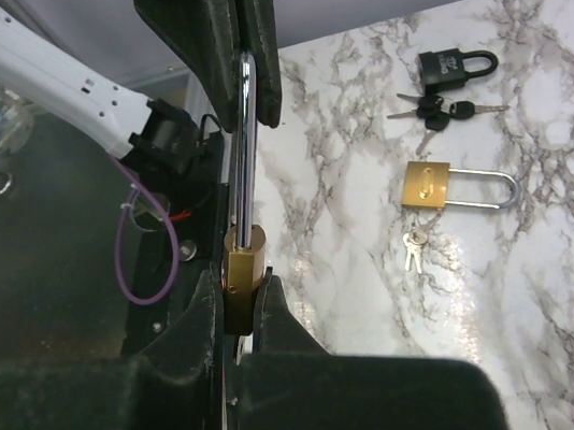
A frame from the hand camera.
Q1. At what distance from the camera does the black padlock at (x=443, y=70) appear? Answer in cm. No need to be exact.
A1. Depth: 51 cm.

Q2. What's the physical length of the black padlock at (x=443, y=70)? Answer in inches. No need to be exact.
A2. Estimated 4 in.

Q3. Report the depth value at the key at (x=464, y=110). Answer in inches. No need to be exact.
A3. Close to 19 in.

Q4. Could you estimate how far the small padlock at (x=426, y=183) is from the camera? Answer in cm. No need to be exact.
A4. About 46 cm.

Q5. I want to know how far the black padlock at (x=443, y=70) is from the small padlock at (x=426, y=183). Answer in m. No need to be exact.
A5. The distance is about 0.15 m.

